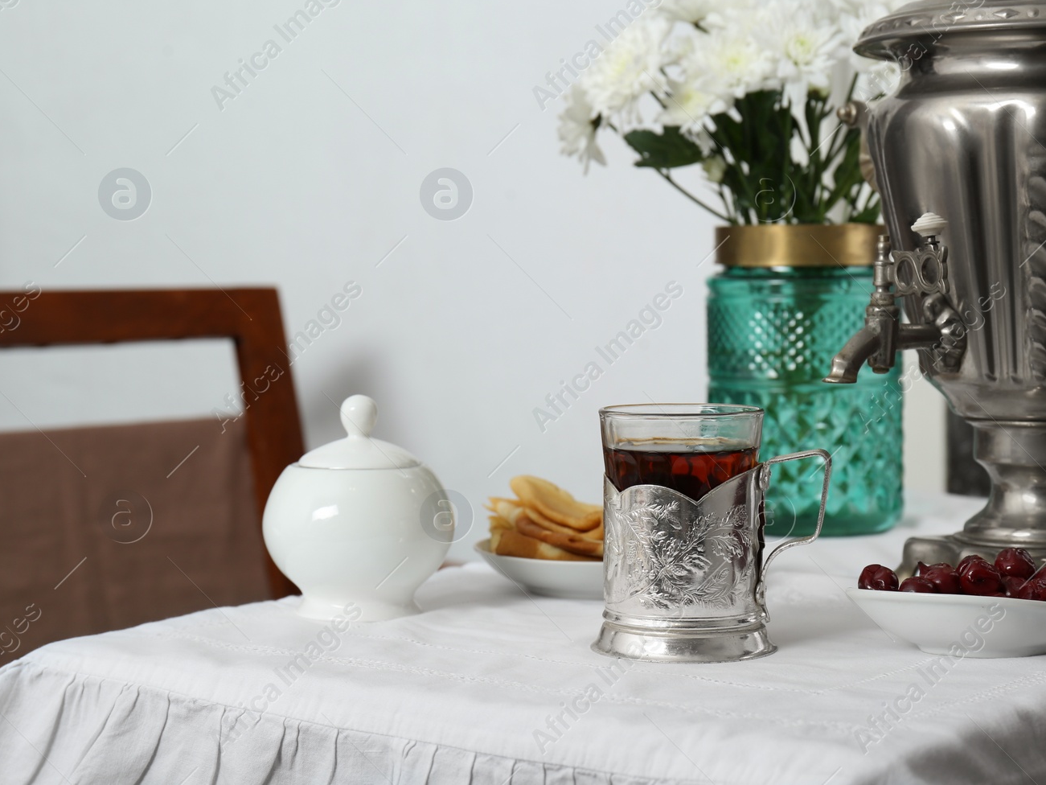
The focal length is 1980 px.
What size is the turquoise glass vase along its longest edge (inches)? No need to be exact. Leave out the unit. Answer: 8
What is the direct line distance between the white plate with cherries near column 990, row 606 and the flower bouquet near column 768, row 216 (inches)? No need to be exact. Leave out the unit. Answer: 17
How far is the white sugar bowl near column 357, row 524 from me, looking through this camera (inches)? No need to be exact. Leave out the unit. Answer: 38
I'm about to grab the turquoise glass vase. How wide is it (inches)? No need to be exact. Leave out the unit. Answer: 5
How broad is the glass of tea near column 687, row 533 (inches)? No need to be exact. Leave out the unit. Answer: 4
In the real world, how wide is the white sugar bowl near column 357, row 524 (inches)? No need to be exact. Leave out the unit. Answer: 4
